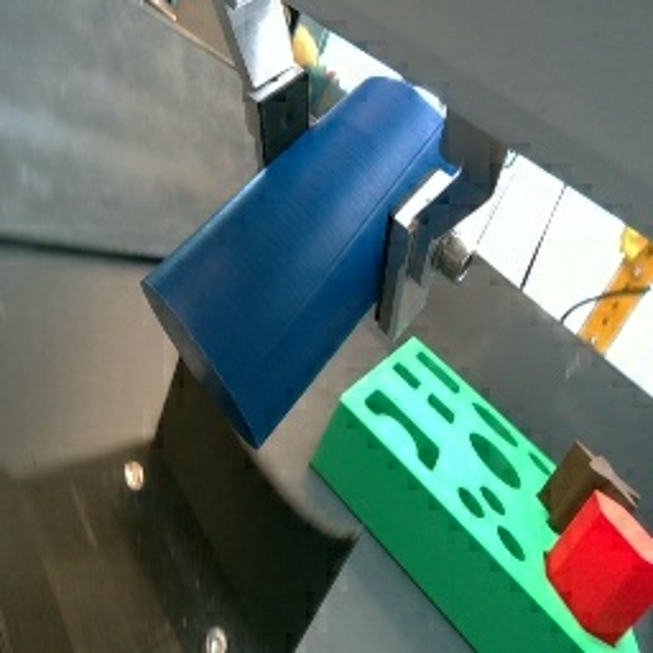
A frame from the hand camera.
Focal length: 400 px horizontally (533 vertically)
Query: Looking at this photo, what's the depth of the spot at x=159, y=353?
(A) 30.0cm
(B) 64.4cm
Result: (A) 30.0cm
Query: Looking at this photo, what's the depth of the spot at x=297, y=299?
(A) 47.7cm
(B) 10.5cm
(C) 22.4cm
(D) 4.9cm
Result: (B) 10.5cm
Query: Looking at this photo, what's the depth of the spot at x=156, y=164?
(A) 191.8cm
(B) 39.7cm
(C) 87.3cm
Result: (B) 39.7cm
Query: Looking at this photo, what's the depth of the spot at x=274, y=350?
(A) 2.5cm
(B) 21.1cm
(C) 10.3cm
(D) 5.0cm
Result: (C) 10.3cm
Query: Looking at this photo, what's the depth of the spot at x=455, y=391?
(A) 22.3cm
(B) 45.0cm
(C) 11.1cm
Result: (B) 45.0cm
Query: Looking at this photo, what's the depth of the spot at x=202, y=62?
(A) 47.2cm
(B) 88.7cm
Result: (A) 47.2cm
